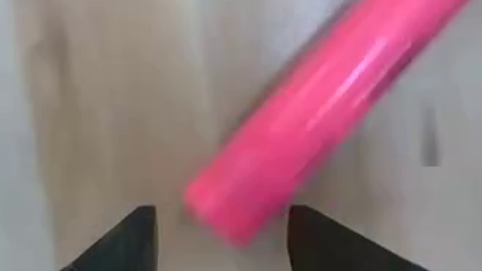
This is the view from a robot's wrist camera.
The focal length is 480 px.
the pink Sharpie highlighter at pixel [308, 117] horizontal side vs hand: Right
